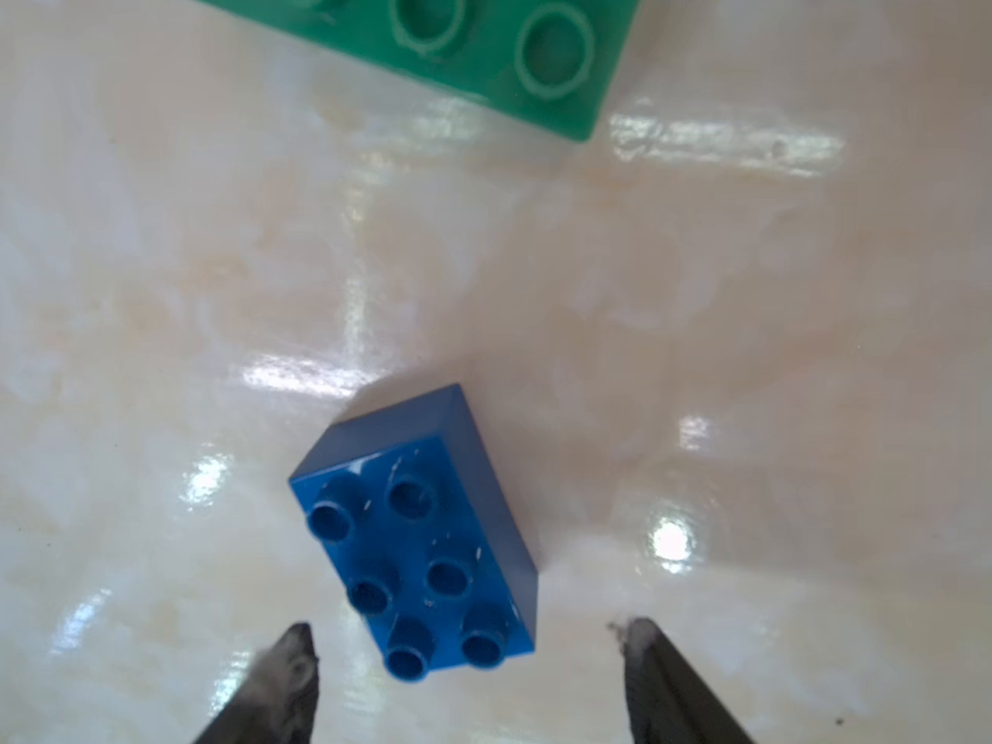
### Need to align with the small blue brick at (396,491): what's my horizontal and vertical correction?
It needs 12 millimeters left and 29 millimeters up.

### How much approach distance remains between the fingertips and the small blue brick?
About 10 millimeters, forward only.

